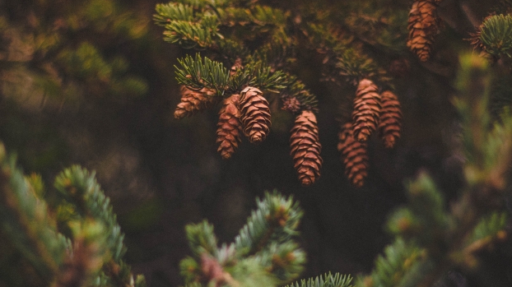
**From this vantage point, how far off is the conifer sprig at <19, 208>?**
7.6 inches.

**depth of the pine cone at <306, 148>**
11.7 inches.

**Estimate the real-world distance between the pine cone at <306, 148> and the conifer sprig at <19, 208>.**
6.5 inches.

